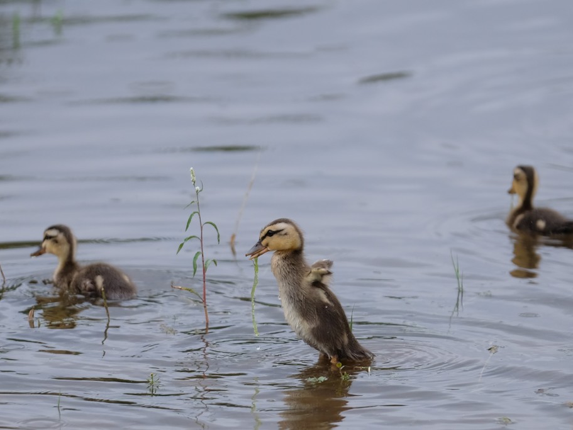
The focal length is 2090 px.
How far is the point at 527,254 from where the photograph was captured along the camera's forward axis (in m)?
17.7

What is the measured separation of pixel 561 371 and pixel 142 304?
4.15m

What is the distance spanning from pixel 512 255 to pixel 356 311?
136 inches

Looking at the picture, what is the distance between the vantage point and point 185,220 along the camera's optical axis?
19237 mm

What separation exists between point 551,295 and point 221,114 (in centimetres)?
1268

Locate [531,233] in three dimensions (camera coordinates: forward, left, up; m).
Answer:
(18.87, -2.21, -0.16)

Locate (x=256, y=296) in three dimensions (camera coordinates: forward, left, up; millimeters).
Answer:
(15399, 222, -596)

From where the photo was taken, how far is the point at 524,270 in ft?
54.2

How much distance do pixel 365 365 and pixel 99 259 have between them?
5403 mm

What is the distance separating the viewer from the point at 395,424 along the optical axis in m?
10.9

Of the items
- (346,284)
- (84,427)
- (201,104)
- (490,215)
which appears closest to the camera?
(84,427)

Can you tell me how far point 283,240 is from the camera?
1316 cm

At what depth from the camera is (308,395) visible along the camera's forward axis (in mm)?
11719

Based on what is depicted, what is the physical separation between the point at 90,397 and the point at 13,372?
913 mm

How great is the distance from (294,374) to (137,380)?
97cm

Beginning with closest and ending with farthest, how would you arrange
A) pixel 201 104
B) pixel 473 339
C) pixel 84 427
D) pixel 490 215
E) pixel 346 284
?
pixel 84 427 < pixel 473 339 < pixel 346 284 < pixel 490 215 < pixel 201 104

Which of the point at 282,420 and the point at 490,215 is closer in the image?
the point at 282,420

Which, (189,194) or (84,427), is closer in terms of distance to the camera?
(84,427)

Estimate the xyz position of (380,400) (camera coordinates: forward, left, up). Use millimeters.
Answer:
(11491, -518, -1015)

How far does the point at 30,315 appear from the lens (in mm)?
14184

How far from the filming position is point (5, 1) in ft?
130

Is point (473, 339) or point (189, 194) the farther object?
point (189, 194)

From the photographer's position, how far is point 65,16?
38197 millimetres
